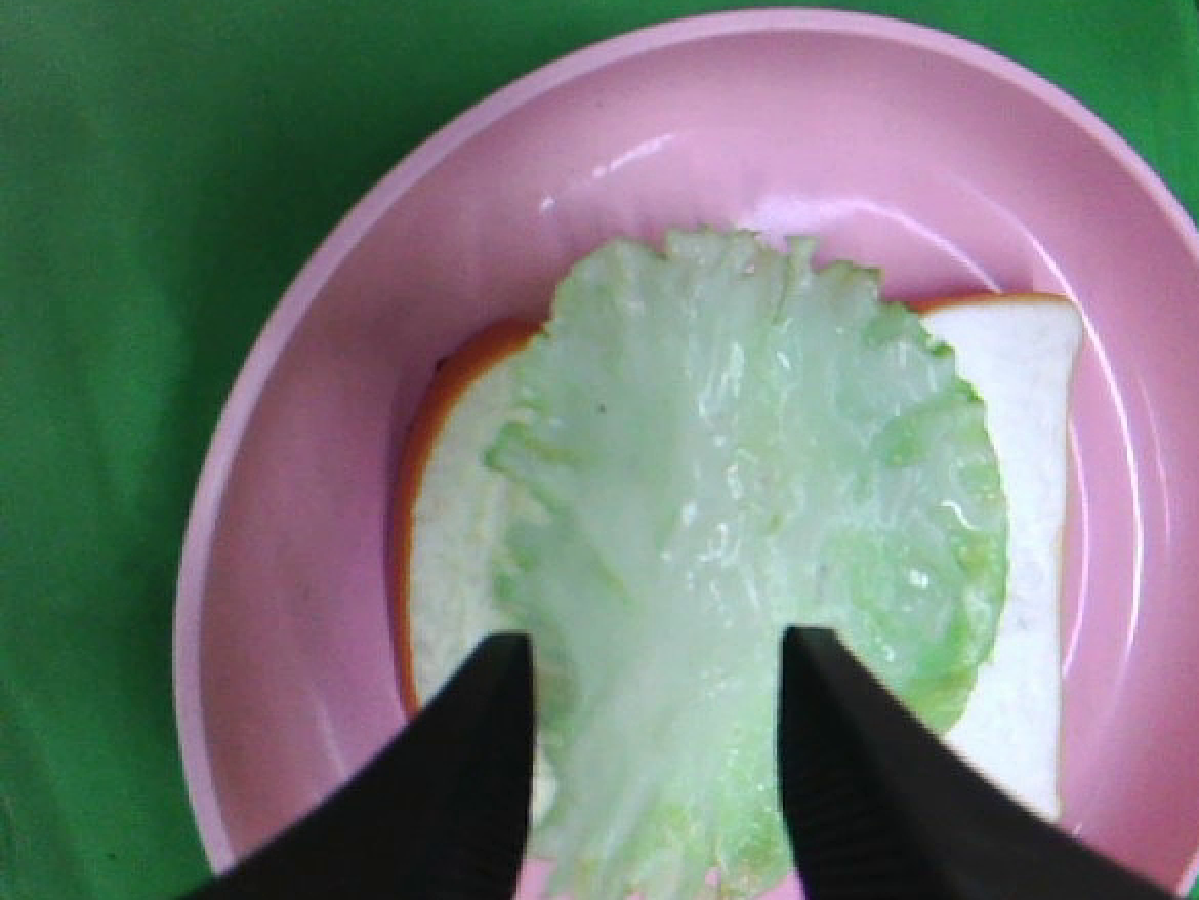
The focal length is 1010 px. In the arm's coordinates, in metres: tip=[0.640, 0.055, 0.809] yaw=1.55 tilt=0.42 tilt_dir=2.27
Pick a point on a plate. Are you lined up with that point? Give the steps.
Plate: at (872, 134)
Where the gripper would land: (562, 612)
Gap right in the picture ≈ 0.062 m
Gap up in the picture ≈ 0.082 m
Picture right, in the arm's axes = (cos(yaw), sin(yaw)) = (cos(1.55), sin(1.55)) = (0.021, 1.000)
Picture up, in the arm's axes = (-sin(yaw), cos(yaw)) = (-1.000, 0.021)
Move = gap right × picture right + gap up × picture up = 0.062 × (0.021, 1.000) + 0.082 × (-1.000, 0.021) = (-0.081, 0.064) m
New position = tip + move = (0.640, 0.055) + (-0.081, 0.064) = (0.559, 0.119) m
Distance to move = √((-0.081)² + 0.064²) = 0.103 m
Lined up (within 0.02 m)? 0.103 ≥ 0.02, so no
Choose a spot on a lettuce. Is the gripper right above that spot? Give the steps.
Lettuce: at (745, 450)
Where the gripper would land: (562, 612)
Gap right in the picture ≈ 0.031 m
Gap up in the picture ≈ 0.026 m
Picture right, in the arm's axes = (cos(yaw), sin(yaw)) = (cos(1.55), sin(1.55)) = (0.021, 1.000)
Picture up, in the arm's axes = (-sin(yaw), cos(yaw)) = (-1.000, 0.021)
Move = gap right × picture right + gap up × picture up = 0.031 × (0.021, 1.000) + 0.026 × (-1.000, 0.021) = (-0.025, 0.032) m
New position = tip + move = (0.640, 0.055) + (-0.025, 0.032) = (0.615, 0.087) m
Distance to move = √((-0.025)² + 0.032²) = 0.041 m
Lined up (within 0.02 m)? 0.041 ≥ 0.02, so no
